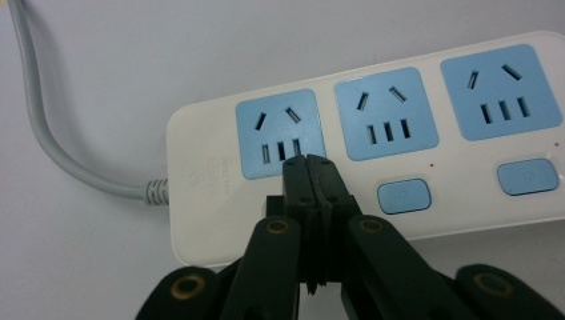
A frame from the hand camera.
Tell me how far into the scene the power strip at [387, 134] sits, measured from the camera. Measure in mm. The depth is 111 mm.
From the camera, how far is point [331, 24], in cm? I'd estimate 16.3 cm.
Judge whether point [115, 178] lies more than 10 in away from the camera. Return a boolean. false
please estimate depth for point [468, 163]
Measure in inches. Roughly 4.1 in.
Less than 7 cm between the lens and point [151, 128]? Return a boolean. false
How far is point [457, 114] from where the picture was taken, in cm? 10.9 cm from the camera.
